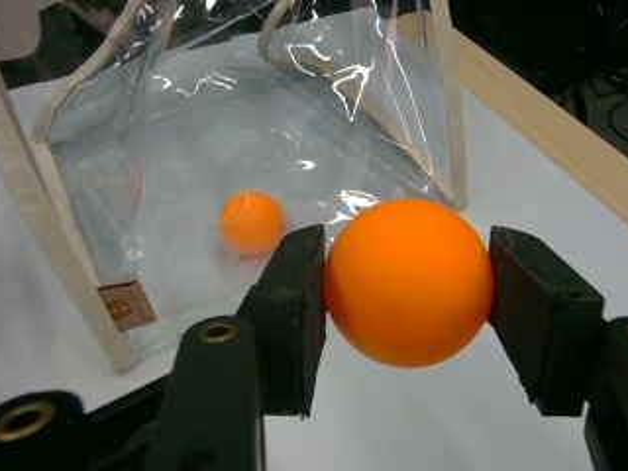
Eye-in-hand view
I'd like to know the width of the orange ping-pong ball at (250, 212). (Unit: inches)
1.5 inches
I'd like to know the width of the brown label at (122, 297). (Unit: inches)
0.7 inches
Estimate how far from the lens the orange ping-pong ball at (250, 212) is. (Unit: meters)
0.258 meters
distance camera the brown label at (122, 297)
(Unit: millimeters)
205 millimeters
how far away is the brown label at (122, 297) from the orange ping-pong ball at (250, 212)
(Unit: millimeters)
83 millimeters
